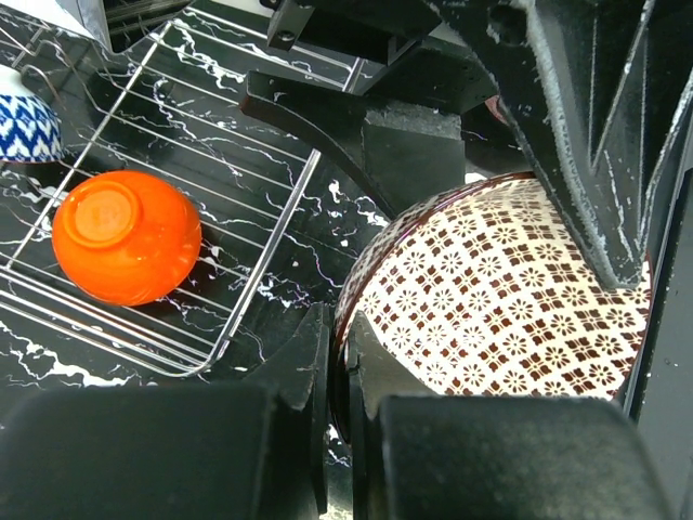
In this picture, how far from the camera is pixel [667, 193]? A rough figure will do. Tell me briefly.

Depth: 424 millimetres.

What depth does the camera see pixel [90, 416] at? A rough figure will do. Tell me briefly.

Looks like 32 millimetres.

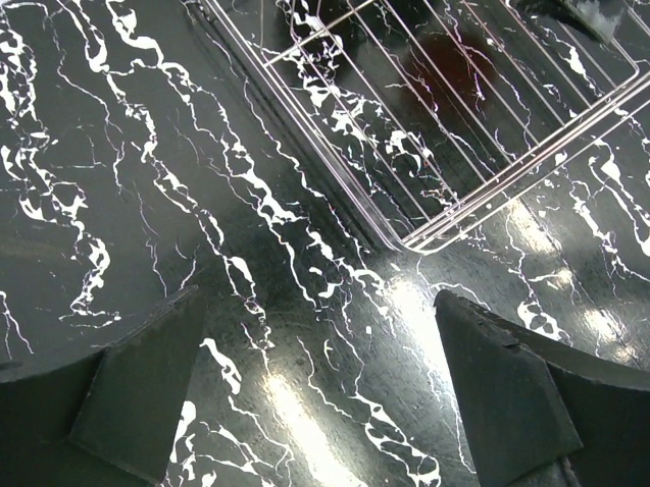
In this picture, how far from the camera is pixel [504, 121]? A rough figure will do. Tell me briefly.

Depth: 370 millimetres.

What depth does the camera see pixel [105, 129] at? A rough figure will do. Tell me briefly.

Looks like 364 millimetres.

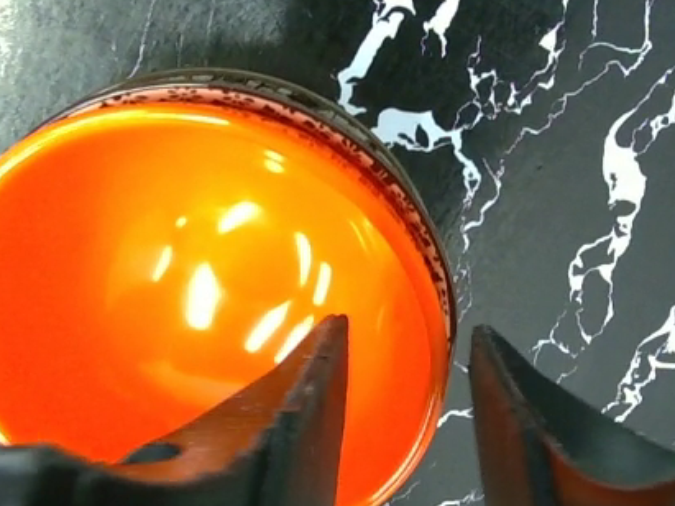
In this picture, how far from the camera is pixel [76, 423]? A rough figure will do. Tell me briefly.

Depth: 174 millimetres.

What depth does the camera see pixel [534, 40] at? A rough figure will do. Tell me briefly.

Looks like 207 millimetres.

